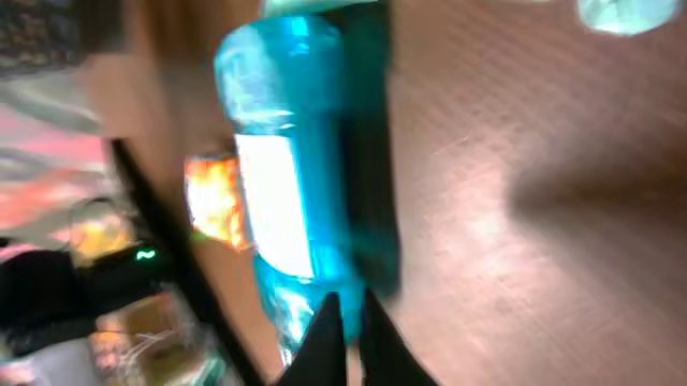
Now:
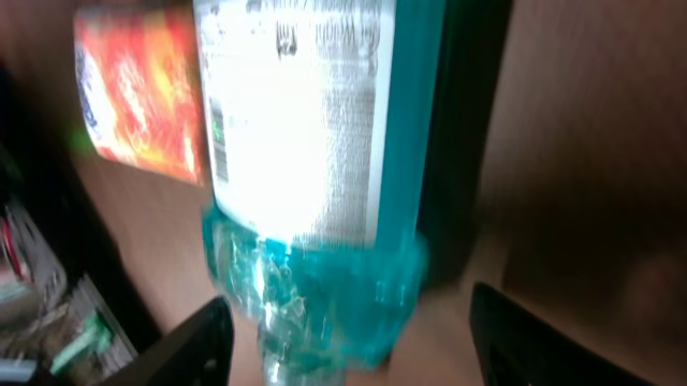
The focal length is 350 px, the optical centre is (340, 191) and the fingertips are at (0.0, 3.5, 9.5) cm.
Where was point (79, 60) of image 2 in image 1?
[187, 185]
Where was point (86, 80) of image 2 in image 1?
[190, 196]
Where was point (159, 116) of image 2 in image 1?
[222, 212]
